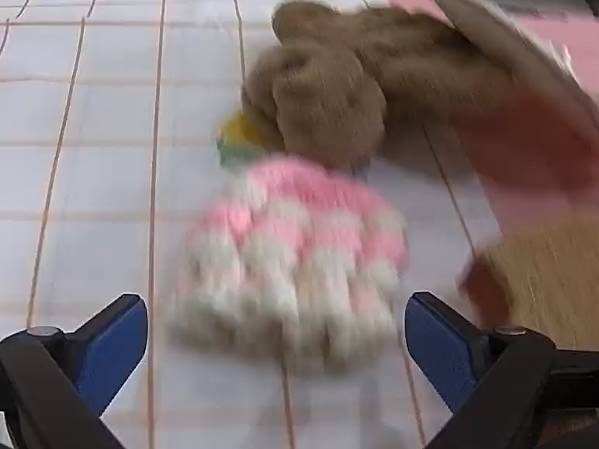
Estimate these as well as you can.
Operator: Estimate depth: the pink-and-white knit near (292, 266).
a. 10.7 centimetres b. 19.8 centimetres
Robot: b. 19.8 centimetres
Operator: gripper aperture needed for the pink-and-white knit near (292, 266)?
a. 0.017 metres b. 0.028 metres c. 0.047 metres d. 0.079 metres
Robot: d. 0.079 metres
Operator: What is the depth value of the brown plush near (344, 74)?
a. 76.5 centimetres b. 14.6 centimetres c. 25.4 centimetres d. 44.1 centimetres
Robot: c. 25.4 centimetres
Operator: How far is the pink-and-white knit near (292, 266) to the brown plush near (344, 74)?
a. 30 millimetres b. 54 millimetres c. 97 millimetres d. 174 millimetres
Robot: c. 97 millimetres
